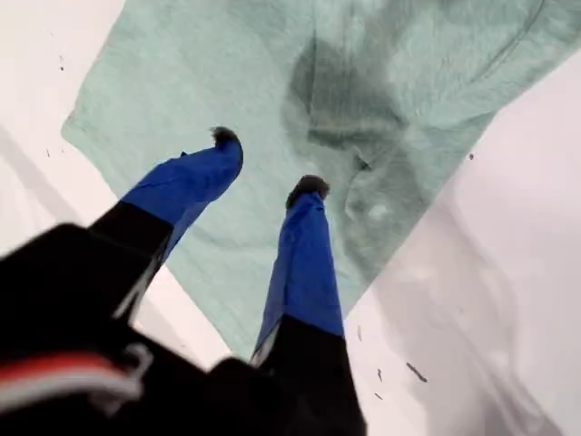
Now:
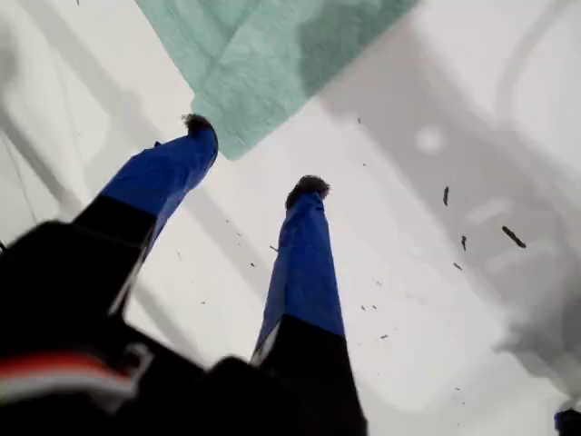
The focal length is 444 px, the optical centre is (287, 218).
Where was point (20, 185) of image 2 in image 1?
out of view
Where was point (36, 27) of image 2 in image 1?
[17, 176]
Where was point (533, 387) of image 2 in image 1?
out of view
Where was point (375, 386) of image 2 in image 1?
out of view
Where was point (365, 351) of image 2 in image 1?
out of view
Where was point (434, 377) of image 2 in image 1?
out of view
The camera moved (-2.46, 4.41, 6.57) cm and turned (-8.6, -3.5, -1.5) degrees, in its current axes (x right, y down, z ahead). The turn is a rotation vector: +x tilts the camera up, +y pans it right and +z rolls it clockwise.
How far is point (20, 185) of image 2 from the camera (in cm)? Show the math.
Match in image 1: out of view, so can't triangulate
Estimated depth ≈ 49.8 cm
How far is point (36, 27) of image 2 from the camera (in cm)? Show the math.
Match in image 1: (17, 176)
Lens distortion: small
Corrected for the turn = (17, 176) rotated by (8.6, 3.5, 1.5) degrees = (48, 103)
Parallax in y = 103 − 27 = 76 px
Pixels from centre = 103 − 218 = -115 px
Depth = (focal length × move down − pixels from centre × move ahead) / parallax = (444 × 4.41 − (-115) × 6.57) / 76 = (1958.04 − (-755.55)) / 76 = 2713.59 / 76 = 35.7 cm
